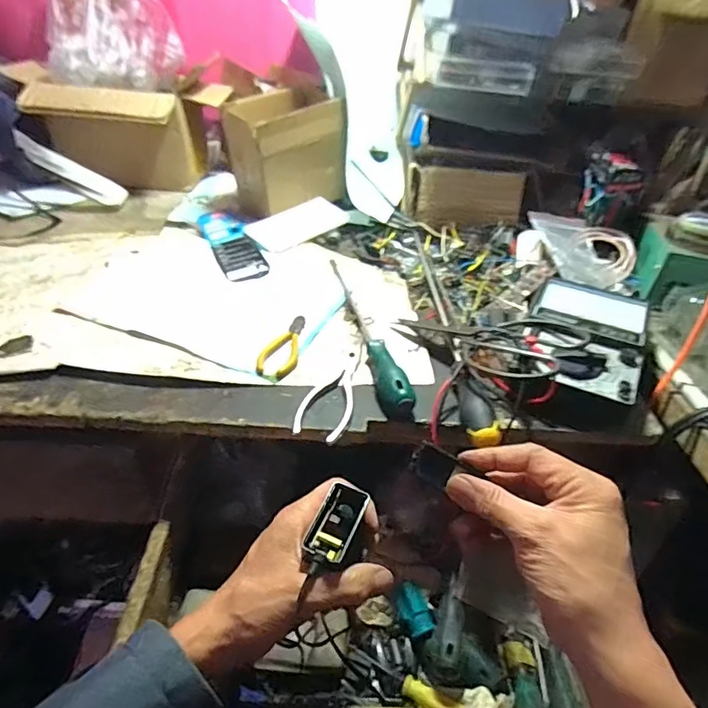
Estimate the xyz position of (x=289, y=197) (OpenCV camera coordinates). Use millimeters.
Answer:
(-93, -227, 725)

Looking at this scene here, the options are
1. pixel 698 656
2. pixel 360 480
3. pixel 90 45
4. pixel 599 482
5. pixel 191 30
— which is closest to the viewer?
pixel 599 482

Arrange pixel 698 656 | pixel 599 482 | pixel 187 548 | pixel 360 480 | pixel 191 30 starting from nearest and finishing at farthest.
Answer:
1. pixel 599 482
2. pixel 187 548
3. pixel 360 480
4. pixel 698 656
5. pixel 191 30

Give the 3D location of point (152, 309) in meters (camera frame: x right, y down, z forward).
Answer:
(-0.224, -0.049, 0.558)

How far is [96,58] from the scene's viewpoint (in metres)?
0.728

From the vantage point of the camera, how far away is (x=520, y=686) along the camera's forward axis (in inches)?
17.23

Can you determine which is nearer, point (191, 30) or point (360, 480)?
point (360, 480)

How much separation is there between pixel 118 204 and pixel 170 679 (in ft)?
2.198

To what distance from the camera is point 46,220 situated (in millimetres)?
708

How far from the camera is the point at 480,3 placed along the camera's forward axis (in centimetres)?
54.5

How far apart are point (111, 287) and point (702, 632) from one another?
85.7 cm

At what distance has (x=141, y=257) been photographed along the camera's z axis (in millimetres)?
654

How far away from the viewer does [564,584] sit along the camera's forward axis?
276 mm

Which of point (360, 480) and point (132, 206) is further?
point (132, 206)

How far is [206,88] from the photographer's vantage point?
78.0 centimetres

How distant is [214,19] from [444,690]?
96.5 centimetres

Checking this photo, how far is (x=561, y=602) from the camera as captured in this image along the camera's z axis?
0.903ft

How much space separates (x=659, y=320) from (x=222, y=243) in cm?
54.5

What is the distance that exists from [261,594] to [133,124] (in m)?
0.680

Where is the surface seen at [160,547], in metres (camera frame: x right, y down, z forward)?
(-0.172, 0.172, 0.446)

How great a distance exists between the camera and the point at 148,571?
16.87 inches

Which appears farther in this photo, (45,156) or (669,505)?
(45,156)

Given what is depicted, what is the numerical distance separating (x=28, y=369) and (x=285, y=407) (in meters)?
0.250
